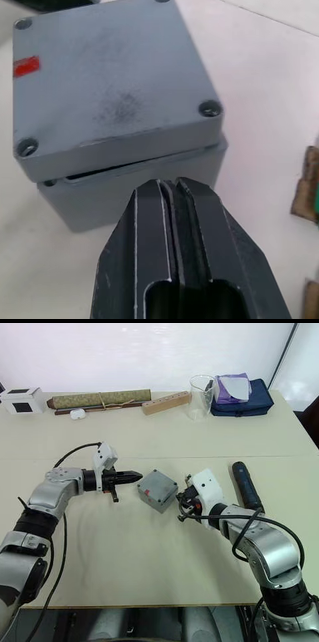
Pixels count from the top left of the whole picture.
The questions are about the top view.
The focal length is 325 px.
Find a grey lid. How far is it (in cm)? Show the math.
Location: (112, 84)
Endpoints: (14, 104), (202, 65)
Apparent span = √((202 − 14)² + (104 − 65)²) = 192 px
True span ≈ 6.7 cm
Depth = focal length × true span / apparent span = 325 × 6.7 / 192 = 11.3 cm
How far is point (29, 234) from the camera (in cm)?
15.3
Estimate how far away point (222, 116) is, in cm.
10.2
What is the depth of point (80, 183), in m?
0.113
